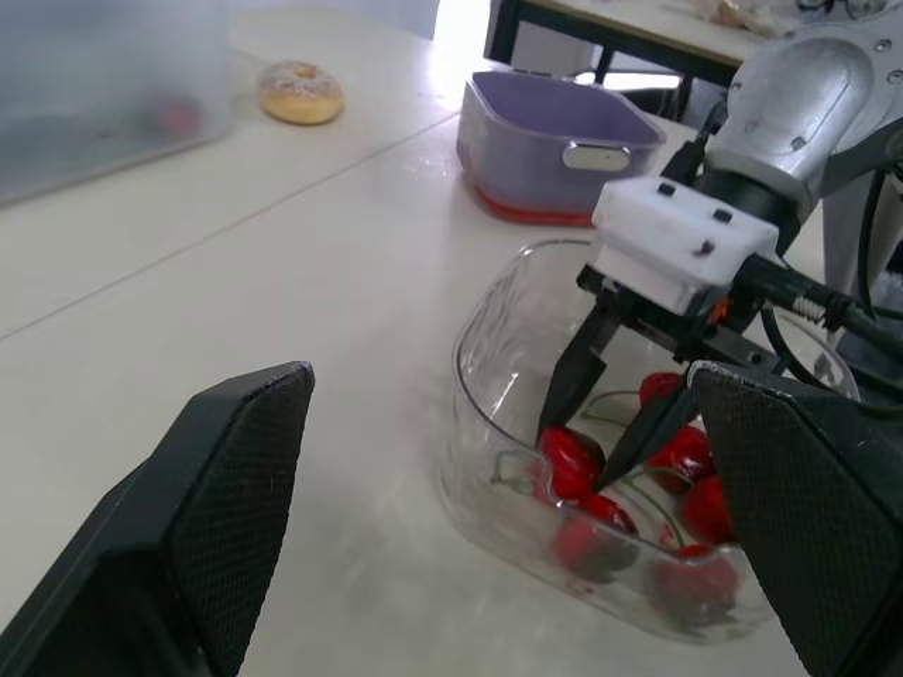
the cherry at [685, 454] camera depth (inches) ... 9.6
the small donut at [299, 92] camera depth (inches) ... 19.5
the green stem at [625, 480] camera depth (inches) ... 9.9
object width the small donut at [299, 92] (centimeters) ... 7.5
